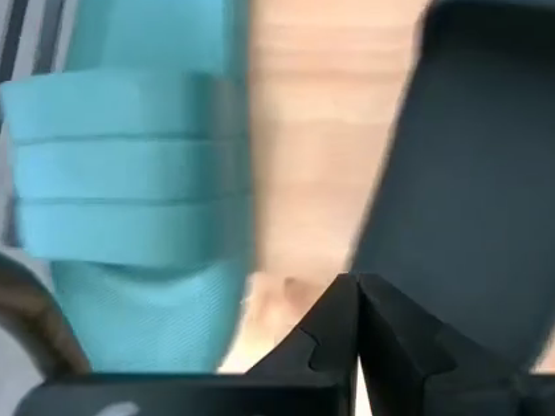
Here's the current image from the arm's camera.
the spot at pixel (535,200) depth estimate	134 mm
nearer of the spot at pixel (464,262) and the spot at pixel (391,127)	The spot at pixel (464,262)
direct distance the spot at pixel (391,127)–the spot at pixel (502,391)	165 mm
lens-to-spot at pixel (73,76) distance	165 mm
